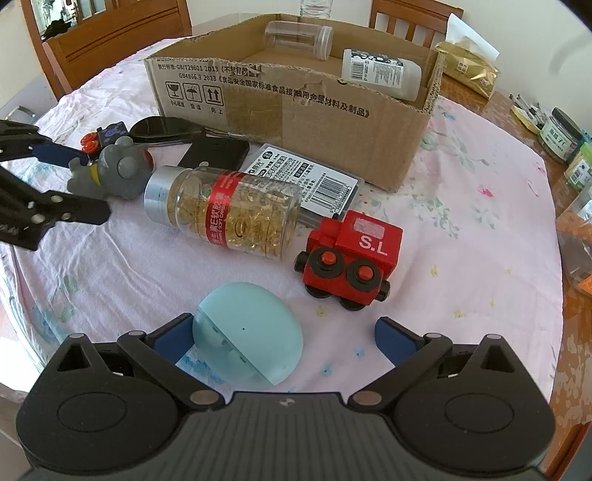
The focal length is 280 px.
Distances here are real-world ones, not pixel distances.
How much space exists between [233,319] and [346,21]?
1.407 meters

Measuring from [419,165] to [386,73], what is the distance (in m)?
0.104

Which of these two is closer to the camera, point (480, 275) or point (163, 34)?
point (480, 275)

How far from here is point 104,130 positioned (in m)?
0.207

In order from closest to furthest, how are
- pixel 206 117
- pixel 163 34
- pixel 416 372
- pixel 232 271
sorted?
pixel 416 372 → pixel 232 271 → pixel 206 117 → pixel 163 34

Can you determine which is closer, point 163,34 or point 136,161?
point 136,161

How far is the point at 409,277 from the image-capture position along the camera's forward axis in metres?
0.168

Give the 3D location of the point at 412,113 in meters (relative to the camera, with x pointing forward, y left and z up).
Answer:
(0.137, -0.074, 0.084)

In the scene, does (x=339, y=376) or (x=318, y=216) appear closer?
(x=339, y=376)

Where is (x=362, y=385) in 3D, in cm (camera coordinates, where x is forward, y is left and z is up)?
(13.5, -4.1, -7.2)

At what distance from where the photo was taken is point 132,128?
0.231 m

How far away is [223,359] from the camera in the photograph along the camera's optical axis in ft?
0.413

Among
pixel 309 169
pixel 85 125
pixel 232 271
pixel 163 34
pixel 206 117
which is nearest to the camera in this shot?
pixel 232 271

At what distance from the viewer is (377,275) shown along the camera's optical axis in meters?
0.139

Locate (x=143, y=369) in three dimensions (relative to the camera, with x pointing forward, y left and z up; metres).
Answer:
(0.064, 0.040, -0.032)

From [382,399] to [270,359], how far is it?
0.077m

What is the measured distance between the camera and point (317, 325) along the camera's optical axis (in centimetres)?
15.3

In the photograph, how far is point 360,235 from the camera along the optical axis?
5.93 inches

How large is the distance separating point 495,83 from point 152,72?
52.8 centimetres

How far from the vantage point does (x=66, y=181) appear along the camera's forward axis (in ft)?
0.694

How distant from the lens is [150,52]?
0.391 metres

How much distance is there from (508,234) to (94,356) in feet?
0.953

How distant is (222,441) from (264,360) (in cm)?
8.3
